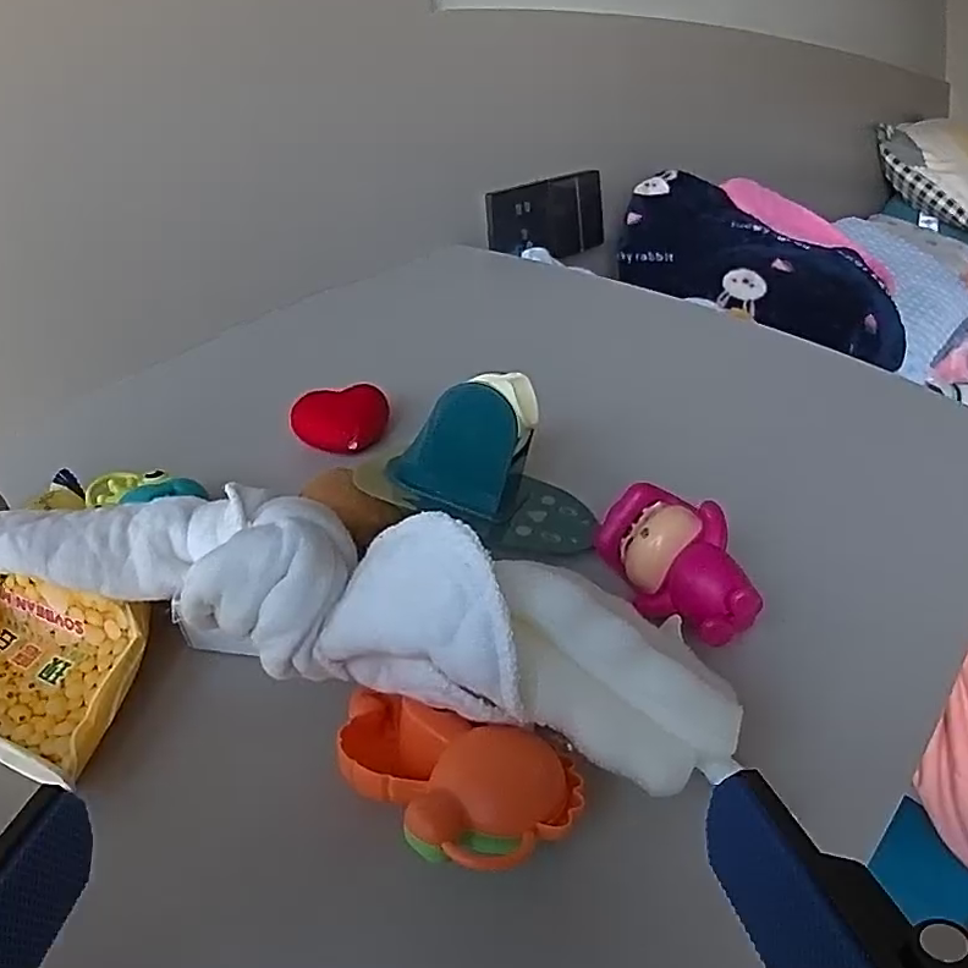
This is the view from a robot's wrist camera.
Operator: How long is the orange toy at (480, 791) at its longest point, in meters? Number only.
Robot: 0.066
